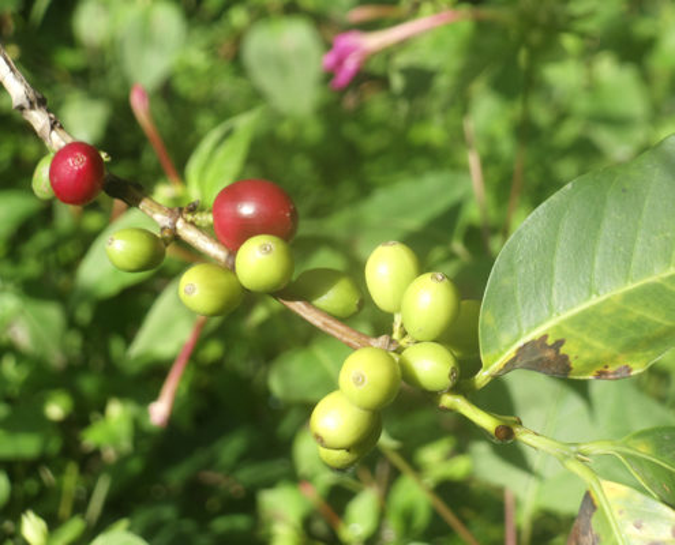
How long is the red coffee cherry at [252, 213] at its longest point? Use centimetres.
1.4
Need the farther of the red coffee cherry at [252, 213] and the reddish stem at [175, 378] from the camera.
reddish stem
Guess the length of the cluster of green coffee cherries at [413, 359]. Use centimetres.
3.7
